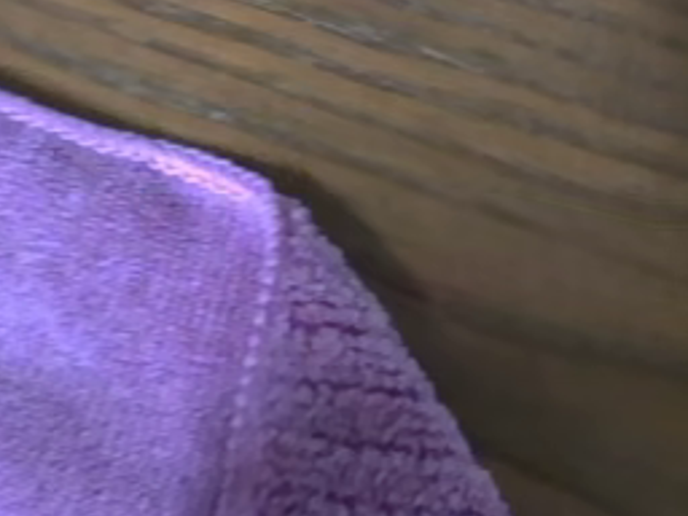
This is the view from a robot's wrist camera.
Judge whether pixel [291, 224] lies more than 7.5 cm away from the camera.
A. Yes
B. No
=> A.
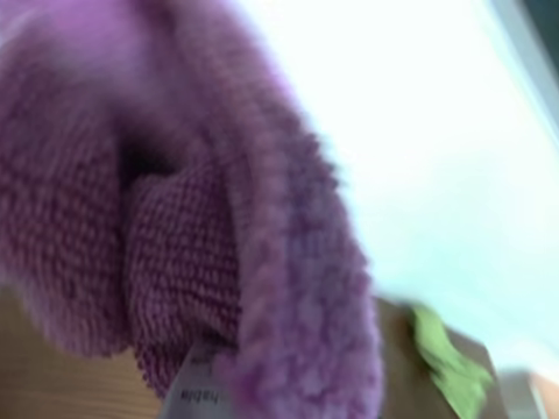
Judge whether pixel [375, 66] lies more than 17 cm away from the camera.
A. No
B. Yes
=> B.
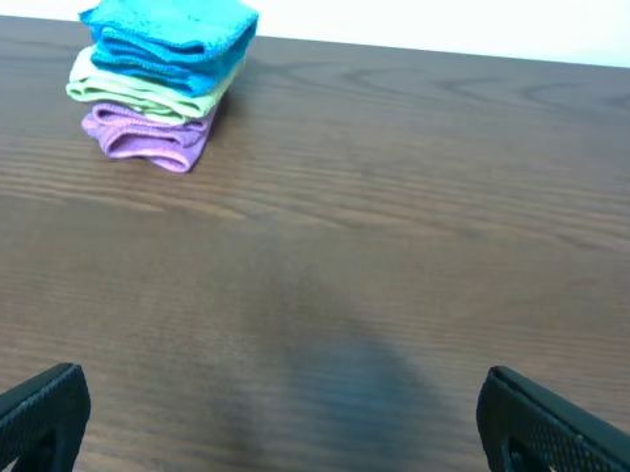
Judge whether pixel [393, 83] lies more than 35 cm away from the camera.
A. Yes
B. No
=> A.
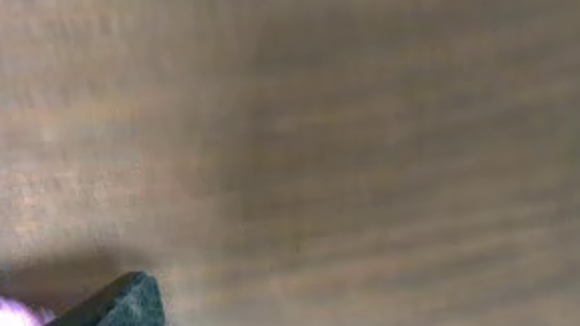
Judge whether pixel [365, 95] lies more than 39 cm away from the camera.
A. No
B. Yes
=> A.
